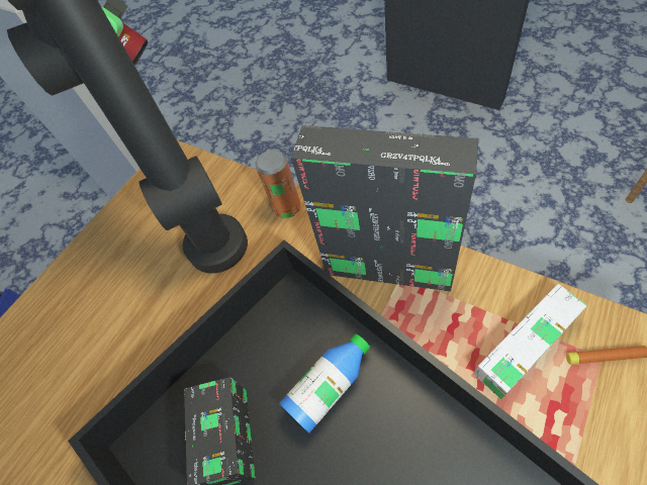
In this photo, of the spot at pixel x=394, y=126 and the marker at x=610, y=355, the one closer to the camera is the marker at x=610, y=355.
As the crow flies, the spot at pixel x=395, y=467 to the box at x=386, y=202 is 0.357 meters.
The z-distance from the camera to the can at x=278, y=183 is 0.765 meters.
